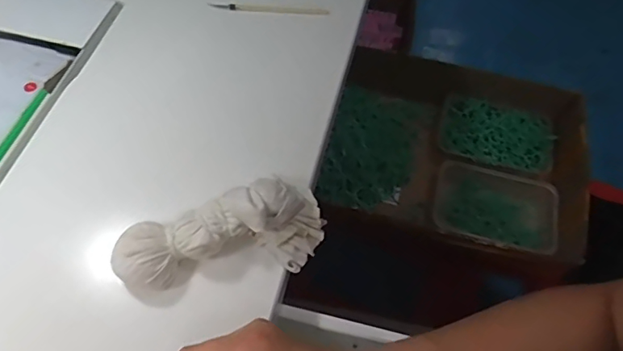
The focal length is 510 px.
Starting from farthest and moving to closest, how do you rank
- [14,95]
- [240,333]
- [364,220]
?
[364,220] > [14,95] > [240,333]

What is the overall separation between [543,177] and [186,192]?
521 mm

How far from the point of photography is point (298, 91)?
0.70 m

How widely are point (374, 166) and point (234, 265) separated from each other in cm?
37.5

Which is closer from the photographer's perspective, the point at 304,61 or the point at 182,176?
the point at 304,61

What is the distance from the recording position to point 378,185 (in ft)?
2.41

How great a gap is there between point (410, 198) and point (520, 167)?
0.541ft

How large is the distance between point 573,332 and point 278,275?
0.21 meters

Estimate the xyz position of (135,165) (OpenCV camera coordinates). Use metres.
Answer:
(-0.264, -0.016, 0.771)

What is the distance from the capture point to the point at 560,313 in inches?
13.65

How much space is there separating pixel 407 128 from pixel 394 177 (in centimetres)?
10.3

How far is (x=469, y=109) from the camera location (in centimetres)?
78.0

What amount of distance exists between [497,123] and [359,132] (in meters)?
0.20

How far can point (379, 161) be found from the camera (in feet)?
2.44

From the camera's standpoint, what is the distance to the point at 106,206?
2.492ft

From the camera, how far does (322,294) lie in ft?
2.23

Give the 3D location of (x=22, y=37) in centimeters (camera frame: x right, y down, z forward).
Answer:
(-29.7, -14.2, 52.3)

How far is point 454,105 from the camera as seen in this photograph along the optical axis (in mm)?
793

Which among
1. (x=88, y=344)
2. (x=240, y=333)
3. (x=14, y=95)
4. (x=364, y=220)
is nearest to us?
(x=240, y=333)

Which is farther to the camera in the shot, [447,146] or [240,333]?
[447,146]

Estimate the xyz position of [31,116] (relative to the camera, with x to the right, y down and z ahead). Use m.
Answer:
(-0.253, -0.054, 0.463)

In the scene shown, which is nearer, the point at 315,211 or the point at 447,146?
the point at 315,211

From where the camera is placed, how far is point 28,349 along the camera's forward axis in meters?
0.67
